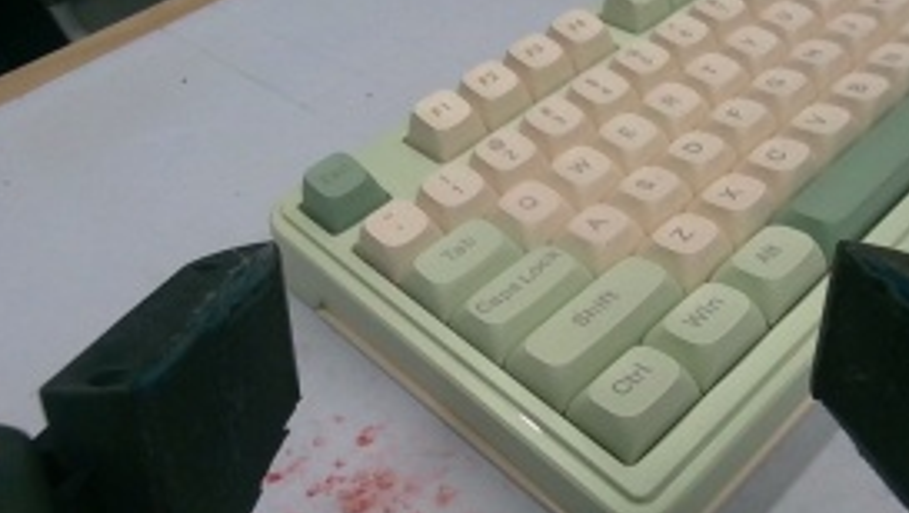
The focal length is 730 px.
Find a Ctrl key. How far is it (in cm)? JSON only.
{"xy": [630, 408], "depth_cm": 14.0}
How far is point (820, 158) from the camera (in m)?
0.18
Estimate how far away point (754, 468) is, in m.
0.16
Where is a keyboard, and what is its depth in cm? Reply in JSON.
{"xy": [800, 91], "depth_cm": 20.1}
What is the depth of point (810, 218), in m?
0.17
